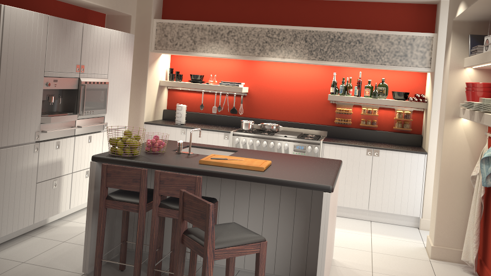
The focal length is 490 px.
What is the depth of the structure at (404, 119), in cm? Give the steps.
Edges: (404, 108), (404, 130)
Real size ≈ 33.0 cm
Apparent size = 130 - 108 = 22 px
Depth = focal length * real size / apparent size = 490 * 33.0 / 22 = 735.0 cm
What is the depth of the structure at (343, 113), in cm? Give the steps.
Edges: (345, 102), (343, 124)
Real size ≈ 33.4 cm
Apparent size = sqrt((345 - 343)^2 + (124 - 102)^2) = 22 px
Depth = focal length * real size / apparent size = 490 * 33.4 / 22 = 743.9 cm
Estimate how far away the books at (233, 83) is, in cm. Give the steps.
Edges: (219, 83), (245, 83)
Real size ≈ 40.2 cm
Apparent size = 245 - 219 = 26 px
Depth = focal length * real size / apparent size = 490 * 40.2 / 26 = 757.6 cm
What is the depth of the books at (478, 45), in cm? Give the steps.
Edges: (475, 34), (475, 55)
Real size ≈ 21.1 cm
Apparent size = 55 - 34 = 21 px
Depth = focal length * real size / apparent size = 490 * 21.1 / 21 = 492.3 cm
